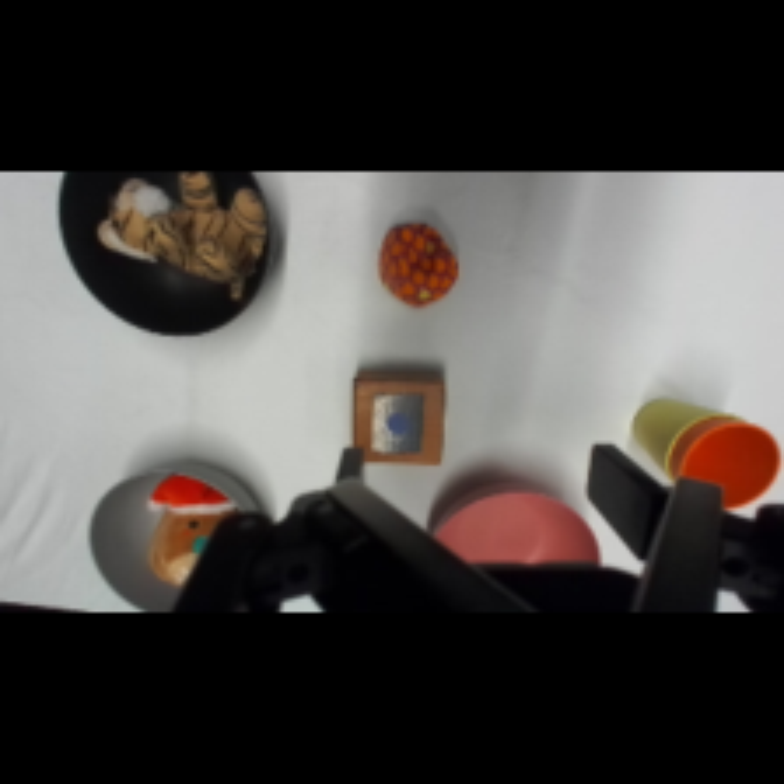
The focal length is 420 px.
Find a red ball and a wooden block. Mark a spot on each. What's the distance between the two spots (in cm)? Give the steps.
Red ball: pixel (418, 264), depth ≈ 36.7 cm
Wooden block: pixel (400, 418), depth ≈ 41.3 cm
Offset in the image plane ≈ 13.7 cm
Depth offset = 41.3 - 36.7 = 4.6 cm
Total distance = sqrt(offset in the image plane^2 + depth offset^2) = sqrt(13.7^2 + 4.6^2) = 14.5 cm
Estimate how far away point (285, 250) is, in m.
0.412
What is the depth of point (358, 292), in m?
0.421
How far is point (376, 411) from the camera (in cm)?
41.1
